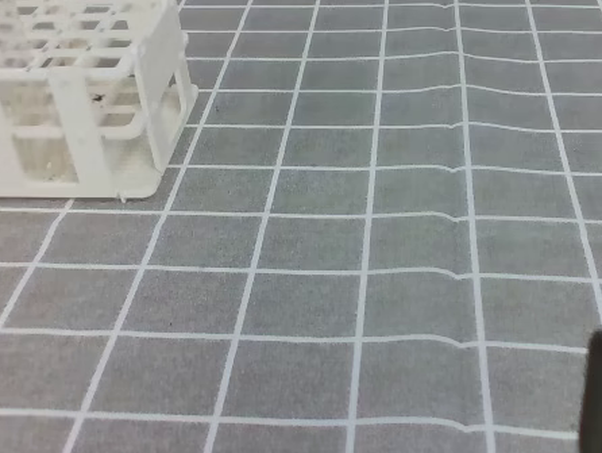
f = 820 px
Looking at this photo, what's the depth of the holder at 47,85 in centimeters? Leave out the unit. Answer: 36.0
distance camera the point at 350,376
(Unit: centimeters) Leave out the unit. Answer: 29.9
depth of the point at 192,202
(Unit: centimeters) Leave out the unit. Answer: 39.0
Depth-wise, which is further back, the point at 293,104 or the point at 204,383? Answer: point at 293,104
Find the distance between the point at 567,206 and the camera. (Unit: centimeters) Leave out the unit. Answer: 37.2
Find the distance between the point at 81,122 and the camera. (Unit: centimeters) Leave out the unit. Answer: 36.8
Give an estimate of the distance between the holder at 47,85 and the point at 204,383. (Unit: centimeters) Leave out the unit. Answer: 15.1
